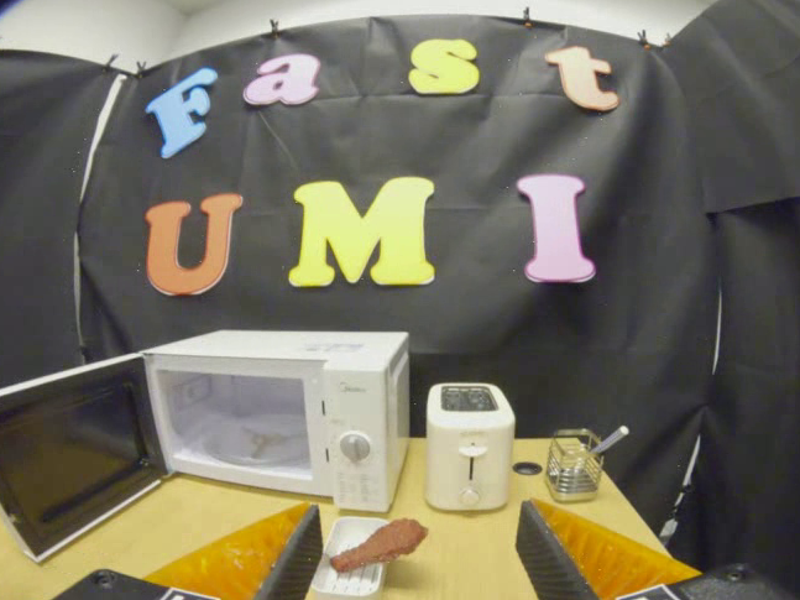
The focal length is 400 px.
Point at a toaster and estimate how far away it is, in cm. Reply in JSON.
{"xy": [468, 405], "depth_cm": 63.8}
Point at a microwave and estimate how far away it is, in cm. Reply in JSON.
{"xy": [265, 408], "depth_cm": 89.2}
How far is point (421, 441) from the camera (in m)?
0.863
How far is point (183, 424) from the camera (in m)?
0.684
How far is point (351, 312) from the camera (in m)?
0.978
